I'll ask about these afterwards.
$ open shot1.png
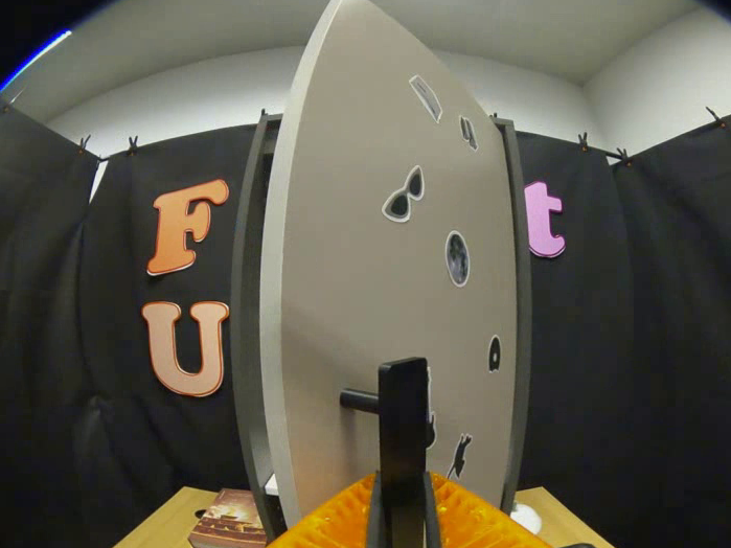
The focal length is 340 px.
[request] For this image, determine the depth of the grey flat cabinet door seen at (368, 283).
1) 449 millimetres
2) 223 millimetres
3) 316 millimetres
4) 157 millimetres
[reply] 4
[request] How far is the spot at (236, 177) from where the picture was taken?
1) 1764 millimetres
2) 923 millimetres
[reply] 2
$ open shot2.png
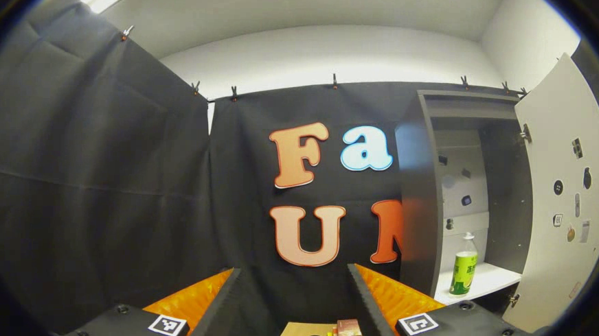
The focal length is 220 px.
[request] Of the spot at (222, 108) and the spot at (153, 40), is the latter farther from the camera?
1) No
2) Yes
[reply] 2
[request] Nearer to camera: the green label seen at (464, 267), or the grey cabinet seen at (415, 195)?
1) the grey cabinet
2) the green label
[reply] 2
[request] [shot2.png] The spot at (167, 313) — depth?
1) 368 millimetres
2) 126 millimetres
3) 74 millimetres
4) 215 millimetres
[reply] 3
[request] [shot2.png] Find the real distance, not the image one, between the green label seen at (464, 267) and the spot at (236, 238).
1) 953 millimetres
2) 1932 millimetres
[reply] 1
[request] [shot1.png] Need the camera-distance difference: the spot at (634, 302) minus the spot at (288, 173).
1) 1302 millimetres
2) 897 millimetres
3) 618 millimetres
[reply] 3
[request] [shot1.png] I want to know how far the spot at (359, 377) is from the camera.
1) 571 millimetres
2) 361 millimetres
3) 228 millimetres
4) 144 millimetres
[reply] 4
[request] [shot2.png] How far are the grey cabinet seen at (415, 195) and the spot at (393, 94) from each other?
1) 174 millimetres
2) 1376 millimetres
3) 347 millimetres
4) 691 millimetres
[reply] 4
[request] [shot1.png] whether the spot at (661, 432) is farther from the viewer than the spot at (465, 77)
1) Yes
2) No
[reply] 2
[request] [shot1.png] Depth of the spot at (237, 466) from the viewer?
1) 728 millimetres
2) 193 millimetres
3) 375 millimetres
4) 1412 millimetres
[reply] 1
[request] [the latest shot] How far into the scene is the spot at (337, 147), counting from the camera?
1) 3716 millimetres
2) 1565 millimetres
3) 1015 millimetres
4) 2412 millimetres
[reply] 3
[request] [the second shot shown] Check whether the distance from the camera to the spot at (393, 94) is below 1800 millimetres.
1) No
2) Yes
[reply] 2
